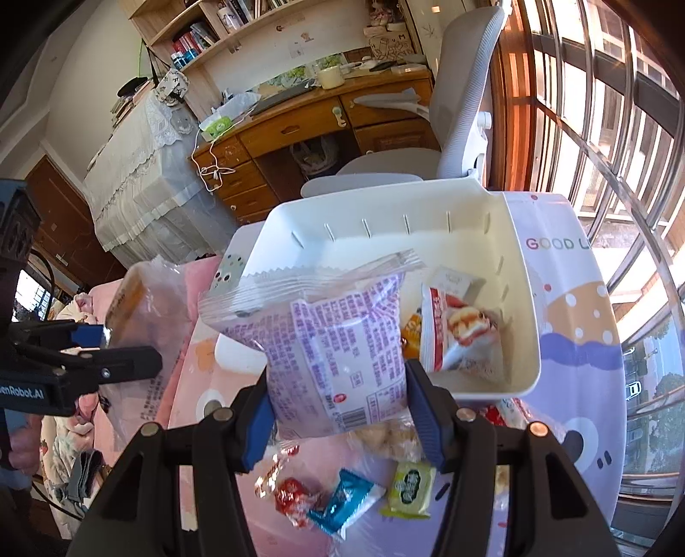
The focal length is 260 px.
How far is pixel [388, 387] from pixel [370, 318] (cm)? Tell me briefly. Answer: 3.1 cm or so.
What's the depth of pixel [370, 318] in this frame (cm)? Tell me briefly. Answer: Depth: 9.4 cm.
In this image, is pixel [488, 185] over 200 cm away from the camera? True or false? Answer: False.
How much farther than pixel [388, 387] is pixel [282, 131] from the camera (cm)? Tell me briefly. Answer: Estimated 80.7 cm.
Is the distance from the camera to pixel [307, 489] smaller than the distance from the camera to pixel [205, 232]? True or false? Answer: True.
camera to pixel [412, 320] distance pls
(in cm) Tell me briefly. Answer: 27.7 cm, roughly.
